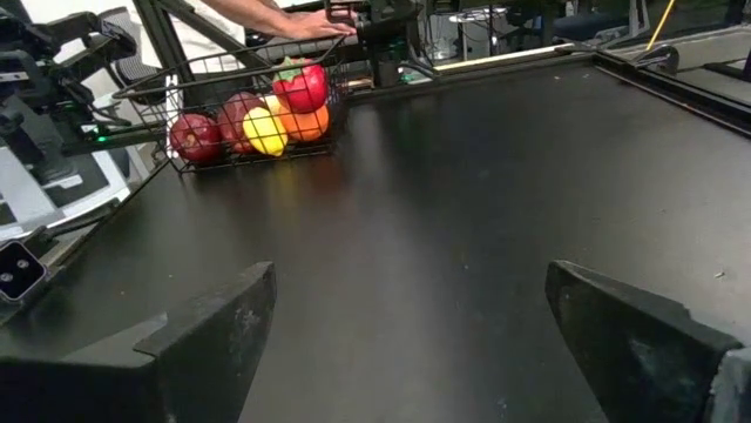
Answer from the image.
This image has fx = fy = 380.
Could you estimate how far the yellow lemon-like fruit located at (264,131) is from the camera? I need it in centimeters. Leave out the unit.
51.2
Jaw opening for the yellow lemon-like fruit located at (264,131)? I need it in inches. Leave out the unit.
2.6
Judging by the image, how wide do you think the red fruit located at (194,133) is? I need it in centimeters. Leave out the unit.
7.1
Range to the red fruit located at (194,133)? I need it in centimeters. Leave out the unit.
52.9
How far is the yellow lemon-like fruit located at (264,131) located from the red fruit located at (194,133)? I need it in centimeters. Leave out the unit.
10.6
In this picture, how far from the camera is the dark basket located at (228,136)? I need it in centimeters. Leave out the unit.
53.8
